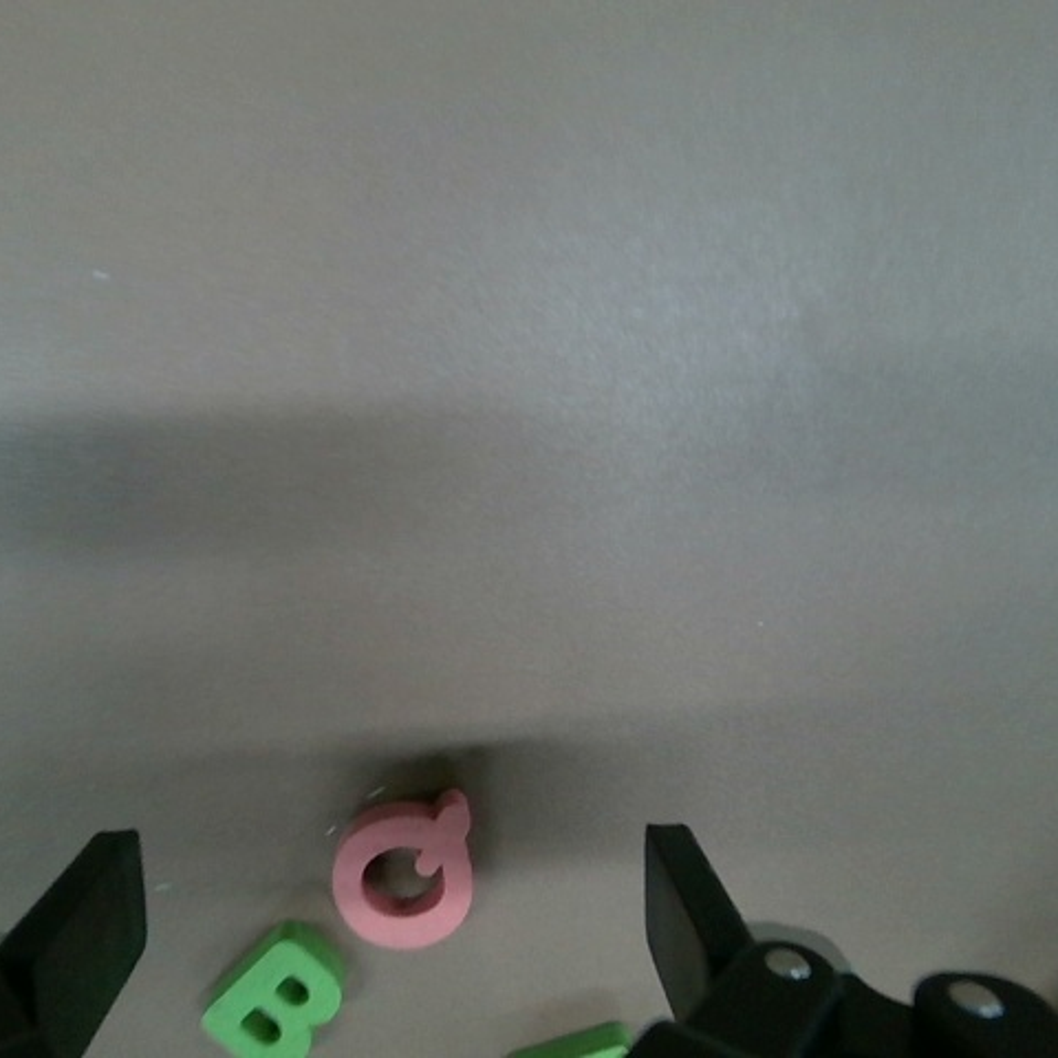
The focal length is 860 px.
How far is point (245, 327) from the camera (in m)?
0.182
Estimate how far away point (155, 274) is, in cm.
18.1
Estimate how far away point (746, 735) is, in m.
0.198
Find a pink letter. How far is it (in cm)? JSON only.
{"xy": [384, 920], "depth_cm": 19.4}
